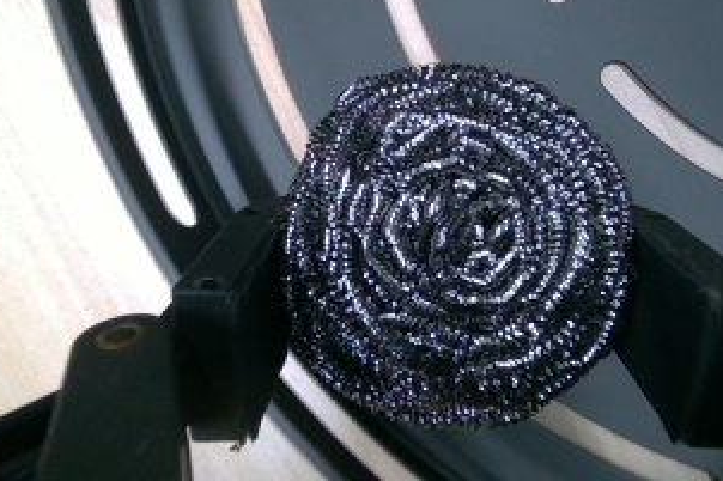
the round steel scouring ball width estimate - 0.046 meters
sensor-to-round steel scouring ball distance - 0.067 meters
